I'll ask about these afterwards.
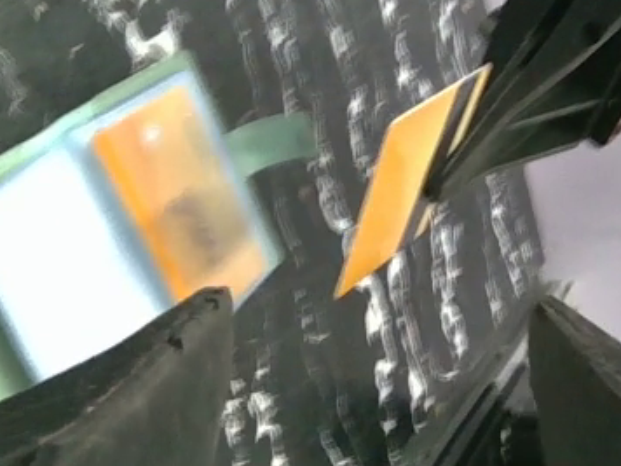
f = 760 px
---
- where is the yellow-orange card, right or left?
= left
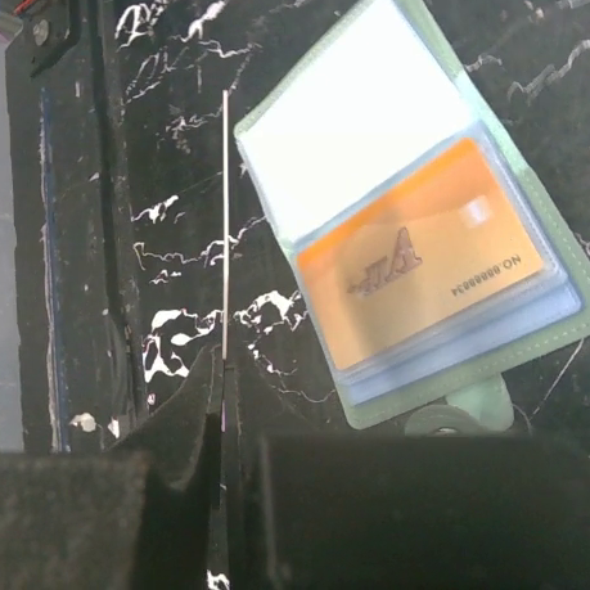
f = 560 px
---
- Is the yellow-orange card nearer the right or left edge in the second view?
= right
